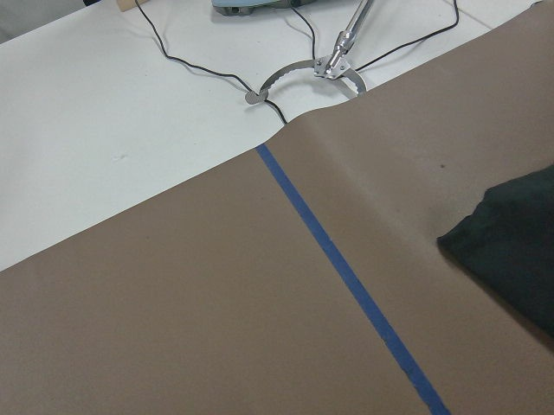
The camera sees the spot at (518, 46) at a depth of 40.4 centimeters.
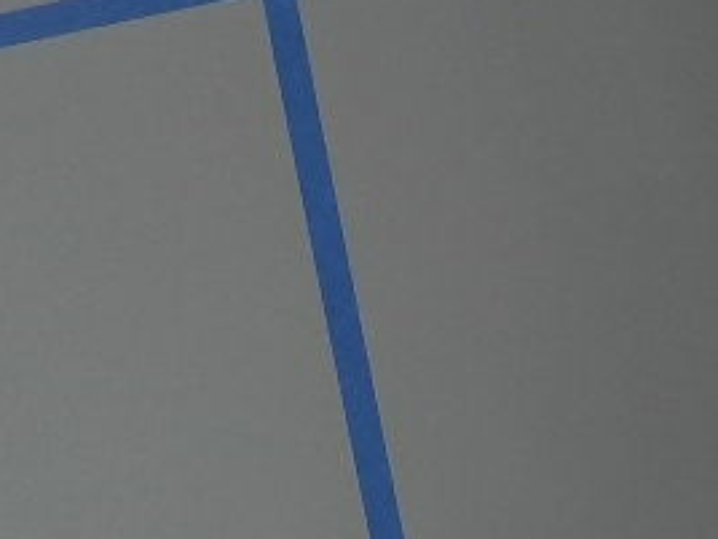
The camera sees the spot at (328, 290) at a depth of 36.8 centimeters.
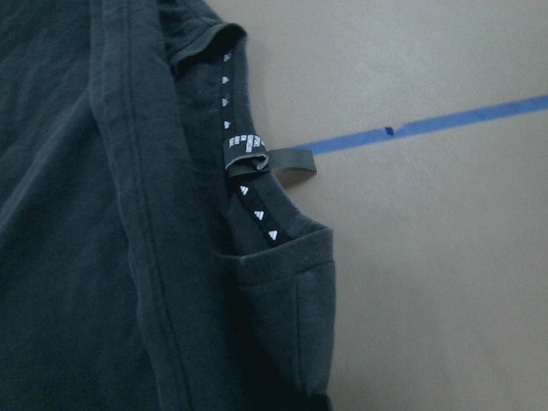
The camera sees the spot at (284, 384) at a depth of 17.6 centimeters.
